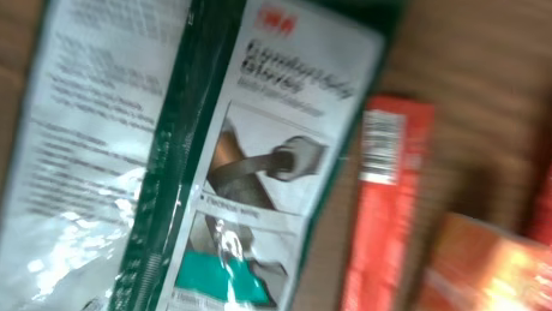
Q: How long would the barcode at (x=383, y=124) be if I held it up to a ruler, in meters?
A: 0.033 meters
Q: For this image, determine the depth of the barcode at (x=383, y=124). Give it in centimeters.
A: 18.1 centimeters
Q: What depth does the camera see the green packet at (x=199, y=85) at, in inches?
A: 6.1 inches
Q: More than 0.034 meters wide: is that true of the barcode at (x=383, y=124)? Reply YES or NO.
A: NO
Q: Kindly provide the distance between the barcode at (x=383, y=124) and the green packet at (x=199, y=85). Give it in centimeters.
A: 8.4 centimeters
